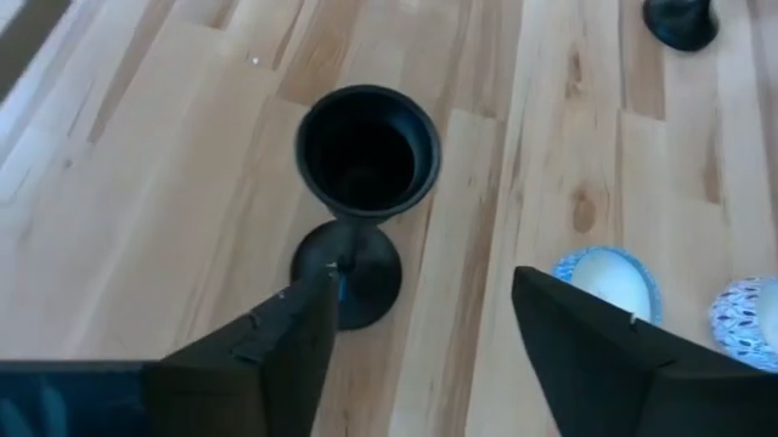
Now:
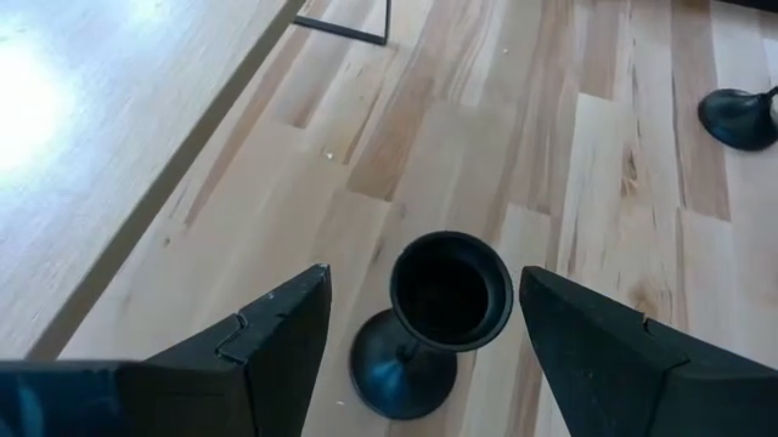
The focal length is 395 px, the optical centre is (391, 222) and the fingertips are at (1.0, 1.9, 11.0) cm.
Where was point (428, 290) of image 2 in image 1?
[355, 170]
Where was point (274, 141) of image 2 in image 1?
[188, 45]
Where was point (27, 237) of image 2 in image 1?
out of view
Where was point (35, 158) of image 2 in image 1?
out of view
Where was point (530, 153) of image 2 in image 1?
[475, 53]
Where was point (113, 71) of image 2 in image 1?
out of view
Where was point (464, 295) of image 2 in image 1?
[392, 164]
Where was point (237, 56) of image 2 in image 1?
out of view
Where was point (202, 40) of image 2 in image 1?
out of view
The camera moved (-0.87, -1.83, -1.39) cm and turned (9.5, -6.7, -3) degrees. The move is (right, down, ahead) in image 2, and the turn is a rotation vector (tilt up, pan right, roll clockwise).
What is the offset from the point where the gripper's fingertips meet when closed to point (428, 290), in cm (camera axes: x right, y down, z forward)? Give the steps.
Match in image 1: (355, 170)
Lens distortion: small
Without the rotation = (355, 170) rotated by (-9.5, 6.7, 3) degrees = (403, 235)
Shift in y = 235 − 290 = -55 px
Pixels from centre = 235 − 222 = 13 px
Depth = (focal length × move down − pixels from centre × move ahead) ÷ shift = (395 × (-1.83) − 13 × (-1.39)) ÷ (-55) = (-722.85 − (-18.07)) ÷ (-55) = -704.78 ÷ (-55) = 12.8 cm
Right of the camera = (x − centre x) × depth ÷ focal length = (428 − 391) × 12.8 ÷ 395 = 1.2 cm
Down from the camera = (y − centre y) × depth ÷ focal length = (290 − 222) × 12.8 ÷ 395 = 2.2 cm
From the fingertips = (right, down, depth) − fingertips = (1.2, 2.2, 12.8) − (1.0, 1.9, 11.0) = (0.2, 0.3, 1.8) cm
Between the fingers? no
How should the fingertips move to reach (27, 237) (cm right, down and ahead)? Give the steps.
Match in image 1: out of view, so can't triangulate
Depth by eye ≈ 12.9 cm
Right of the camera = (x − centre x) × depth ÷ focal length = (27 − 391) × 12.9 ÷ 395 = -11.9 cm
Down from the camera = (y − centre y) × depth ÷ focal length = (237 − 222) × 12.9 ÷ 395 = 0.5 cm
From the fingertips = (right, down, depth) − fingertips = (-11.9, 0.5, 12.9) − (1.0, 1.9, 11.0) = (-12.9, -1.4, 1.9) cm
Between the fingers? no
